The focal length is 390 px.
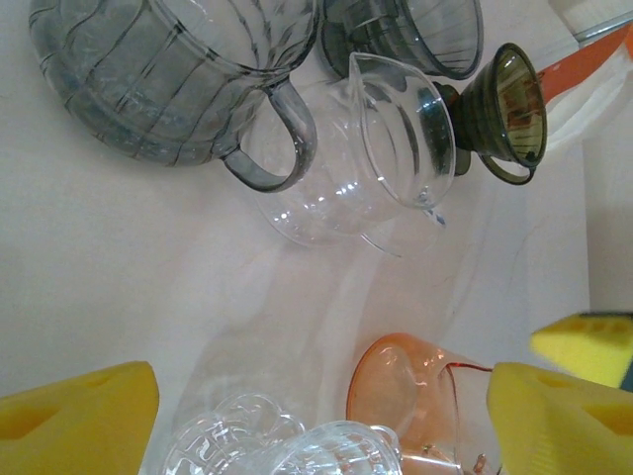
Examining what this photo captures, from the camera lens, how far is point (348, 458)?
6.83 inches

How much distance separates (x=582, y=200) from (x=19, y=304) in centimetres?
79.9

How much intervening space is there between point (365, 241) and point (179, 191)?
0.15 metres

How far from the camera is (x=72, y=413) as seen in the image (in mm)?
67

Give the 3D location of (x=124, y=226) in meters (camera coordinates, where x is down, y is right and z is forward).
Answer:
(-0.005, -0.097, 0.195)

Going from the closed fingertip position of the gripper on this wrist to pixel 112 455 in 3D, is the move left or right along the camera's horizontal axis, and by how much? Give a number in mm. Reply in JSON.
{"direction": "left", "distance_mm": 42}

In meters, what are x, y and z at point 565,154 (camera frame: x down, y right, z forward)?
(-0.137, 0.415, 0.644)

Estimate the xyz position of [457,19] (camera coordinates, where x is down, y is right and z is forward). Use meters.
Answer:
(-0.166, 0.107, 0.295)

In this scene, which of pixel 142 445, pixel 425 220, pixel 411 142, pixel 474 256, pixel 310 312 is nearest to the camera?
pixel 142 445

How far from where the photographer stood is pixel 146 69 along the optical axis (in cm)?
14.4

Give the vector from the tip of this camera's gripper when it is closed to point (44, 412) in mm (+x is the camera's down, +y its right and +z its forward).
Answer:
(-3, -52, -23)

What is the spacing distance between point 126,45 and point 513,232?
479 mm

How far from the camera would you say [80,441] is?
0.217 feet

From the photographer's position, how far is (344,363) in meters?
0.29

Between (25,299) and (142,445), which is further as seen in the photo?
(25,299)

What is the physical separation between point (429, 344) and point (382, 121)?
0.23 metres

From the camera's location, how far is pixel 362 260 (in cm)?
30.6

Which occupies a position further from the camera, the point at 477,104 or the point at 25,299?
the point at 477,104

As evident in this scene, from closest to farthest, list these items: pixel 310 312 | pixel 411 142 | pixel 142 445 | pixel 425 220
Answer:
pixel 142 445 → pixel 411 142 → pixel 310 312 → pixel 425 220

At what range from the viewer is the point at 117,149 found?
182 mm

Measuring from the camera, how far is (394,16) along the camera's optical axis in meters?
0.24

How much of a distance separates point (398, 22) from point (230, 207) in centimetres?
15.2

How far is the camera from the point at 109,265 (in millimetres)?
190

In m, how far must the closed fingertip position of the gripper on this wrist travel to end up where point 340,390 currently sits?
0.20

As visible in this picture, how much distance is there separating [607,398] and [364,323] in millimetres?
235

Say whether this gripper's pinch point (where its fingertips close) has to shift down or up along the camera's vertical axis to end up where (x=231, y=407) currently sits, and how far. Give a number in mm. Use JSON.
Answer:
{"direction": "down", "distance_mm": 64}
